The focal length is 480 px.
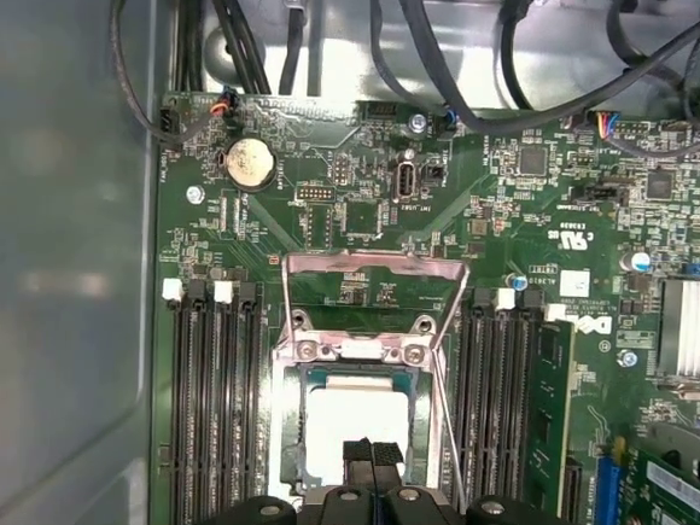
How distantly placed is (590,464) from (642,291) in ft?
0.27

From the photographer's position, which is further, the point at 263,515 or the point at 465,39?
the point at 465,39

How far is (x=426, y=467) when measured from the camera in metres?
0.21

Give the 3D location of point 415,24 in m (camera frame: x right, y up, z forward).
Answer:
(0.020, 0.073, 0.149)

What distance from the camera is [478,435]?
0.698 ft

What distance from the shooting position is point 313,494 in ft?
0.39

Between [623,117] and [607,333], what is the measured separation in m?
0.10

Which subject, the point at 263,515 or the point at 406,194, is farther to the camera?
the point at 406,194

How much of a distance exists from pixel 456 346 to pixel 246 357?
0.306 feet

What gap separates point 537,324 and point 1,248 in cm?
19.3

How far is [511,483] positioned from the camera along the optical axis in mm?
213

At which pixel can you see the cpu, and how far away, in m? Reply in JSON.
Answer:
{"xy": [351, 418], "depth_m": 0.204}

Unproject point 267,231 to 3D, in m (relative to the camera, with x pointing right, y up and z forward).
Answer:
(-0.036, 0.014, 0.210)

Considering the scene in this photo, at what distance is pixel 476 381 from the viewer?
8.37 inches

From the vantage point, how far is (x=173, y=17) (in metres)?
0.22

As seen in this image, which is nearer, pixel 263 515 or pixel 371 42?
pixel 263 515

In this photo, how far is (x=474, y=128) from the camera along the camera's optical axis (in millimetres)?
197

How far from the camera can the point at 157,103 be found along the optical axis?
0.20 m
